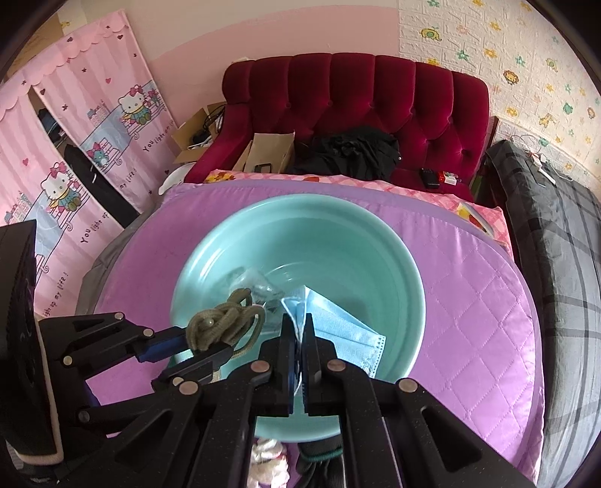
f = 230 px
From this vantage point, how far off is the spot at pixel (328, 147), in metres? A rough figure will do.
approximately 0.81 metres

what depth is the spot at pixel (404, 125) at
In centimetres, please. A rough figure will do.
approximately 78 centimetres

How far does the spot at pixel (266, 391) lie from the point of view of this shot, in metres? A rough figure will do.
approximately 0.07 metres

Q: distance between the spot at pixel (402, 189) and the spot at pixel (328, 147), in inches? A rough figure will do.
approximately 20 inches

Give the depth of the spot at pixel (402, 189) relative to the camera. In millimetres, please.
approximately 414 millimetres

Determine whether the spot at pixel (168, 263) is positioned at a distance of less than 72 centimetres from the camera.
yes

